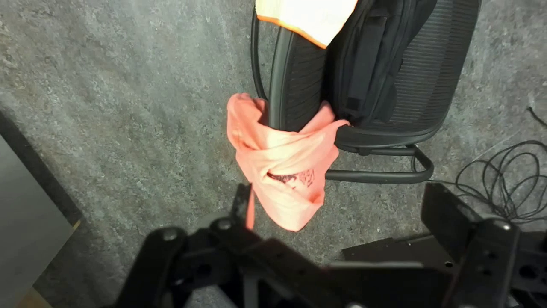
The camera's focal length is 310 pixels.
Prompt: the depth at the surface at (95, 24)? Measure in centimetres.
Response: 123.7

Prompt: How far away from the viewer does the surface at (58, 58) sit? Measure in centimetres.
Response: 128.5

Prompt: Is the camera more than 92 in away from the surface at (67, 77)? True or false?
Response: false

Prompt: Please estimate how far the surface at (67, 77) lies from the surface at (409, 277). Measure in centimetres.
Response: 156.9

